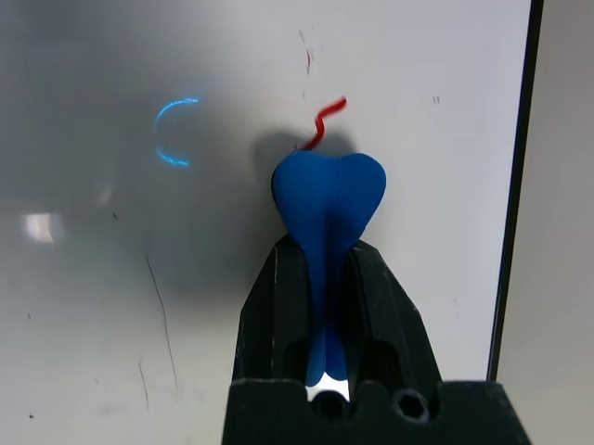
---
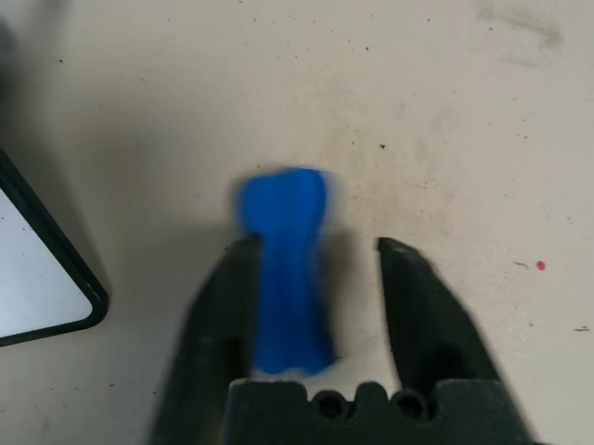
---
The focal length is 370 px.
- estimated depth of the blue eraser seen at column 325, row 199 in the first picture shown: 10.8cm
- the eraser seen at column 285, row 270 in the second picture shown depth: 13.8cm
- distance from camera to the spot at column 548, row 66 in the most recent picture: 13.4cm
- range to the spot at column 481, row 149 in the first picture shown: 13.9cm
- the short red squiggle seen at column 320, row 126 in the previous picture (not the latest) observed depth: 12.7cm
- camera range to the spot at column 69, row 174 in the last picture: 14.6cm
